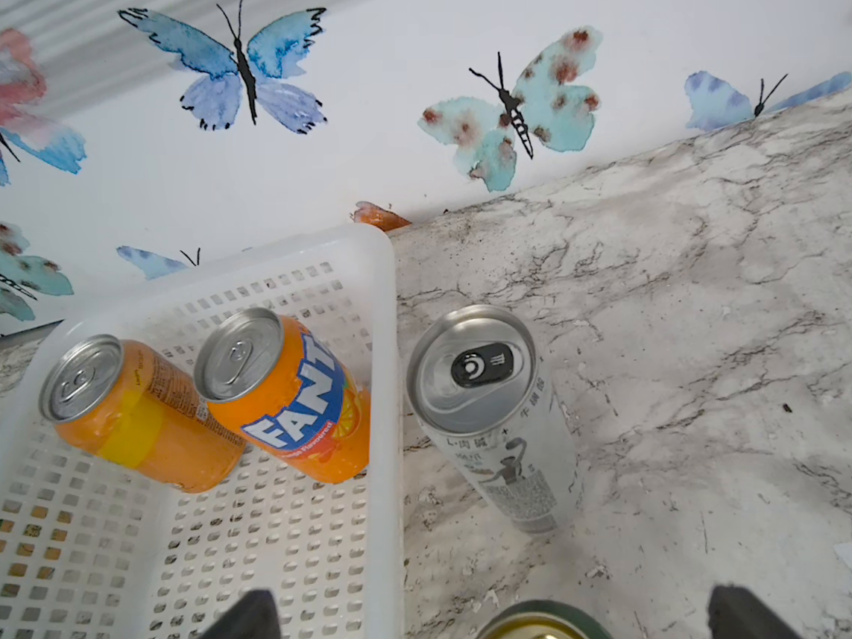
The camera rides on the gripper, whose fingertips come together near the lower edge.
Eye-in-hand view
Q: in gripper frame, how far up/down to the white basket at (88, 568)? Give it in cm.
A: down: 17.5 cm
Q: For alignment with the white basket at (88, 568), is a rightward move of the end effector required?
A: nope
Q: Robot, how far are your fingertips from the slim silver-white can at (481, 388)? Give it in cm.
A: roughly 10.0 cm
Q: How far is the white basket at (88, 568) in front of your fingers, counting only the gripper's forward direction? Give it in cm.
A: roughly 15.7 cm
